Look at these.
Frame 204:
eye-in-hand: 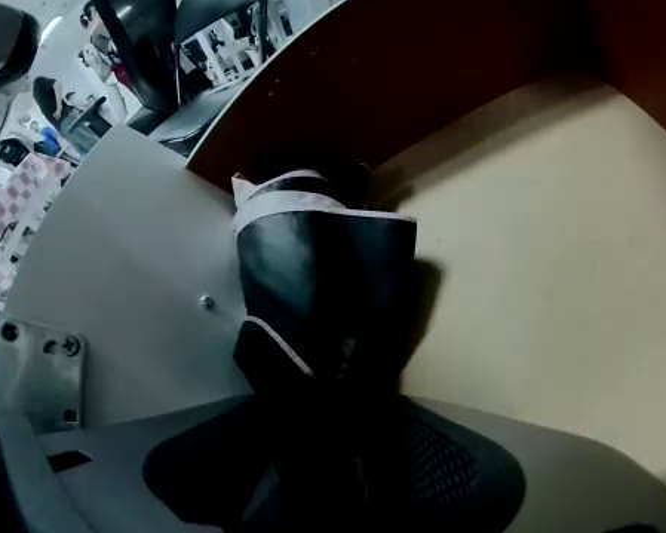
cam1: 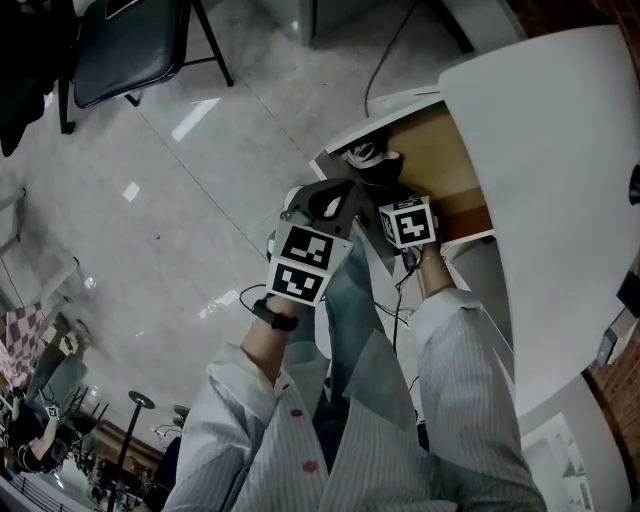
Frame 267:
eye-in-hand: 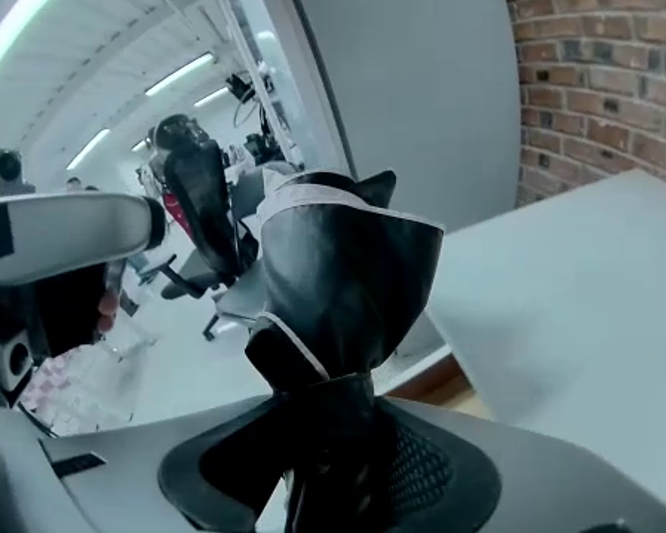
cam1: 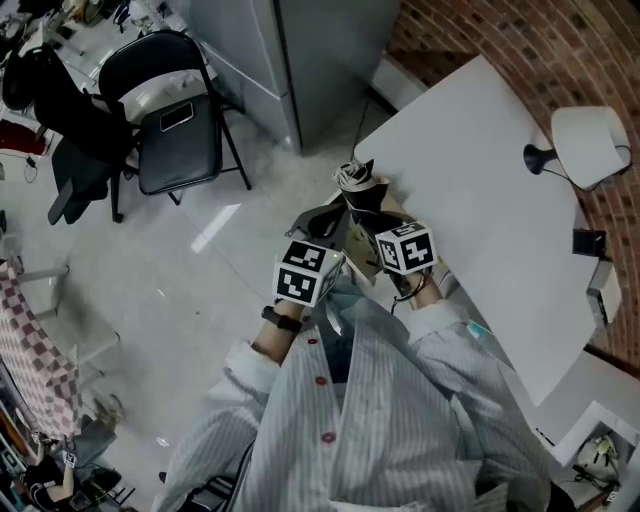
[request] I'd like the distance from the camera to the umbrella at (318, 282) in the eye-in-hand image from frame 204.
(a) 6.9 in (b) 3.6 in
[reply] b
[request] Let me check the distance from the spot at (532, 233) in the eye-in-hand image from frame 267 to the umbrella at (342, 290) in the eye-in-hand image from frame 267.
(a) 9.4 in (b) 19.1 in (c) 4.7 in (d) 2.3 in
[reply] a
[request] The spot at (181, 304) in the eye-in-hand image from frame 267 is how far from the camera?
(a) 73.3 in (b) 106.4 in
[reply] a
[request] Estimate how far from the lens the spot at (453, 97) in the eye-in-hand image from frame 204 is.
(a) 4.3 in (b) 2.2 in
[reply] a
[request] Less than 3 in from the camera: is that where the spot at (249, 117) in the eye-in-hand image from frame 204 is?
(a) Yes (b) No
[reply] b
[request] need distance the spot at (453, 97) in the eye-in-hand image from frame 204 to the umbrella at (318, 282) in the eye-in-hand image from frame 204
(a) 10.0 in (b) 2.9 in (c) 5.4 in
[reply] c
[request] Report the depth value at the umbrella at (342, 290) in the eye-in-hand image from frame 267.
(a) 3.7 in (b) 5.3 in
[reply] a
